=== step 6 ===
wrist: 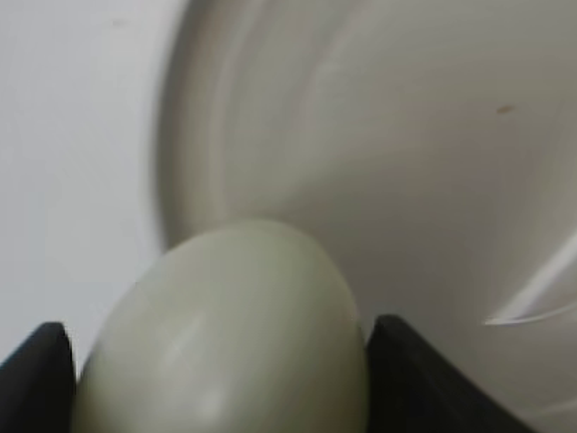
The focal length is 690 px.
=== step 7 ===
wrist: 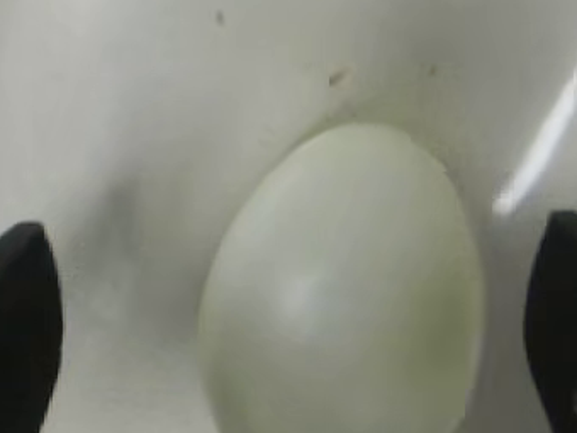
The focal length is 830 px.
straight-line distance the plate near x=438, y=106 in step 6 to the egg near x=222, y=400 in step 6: 12.0 centimeters.
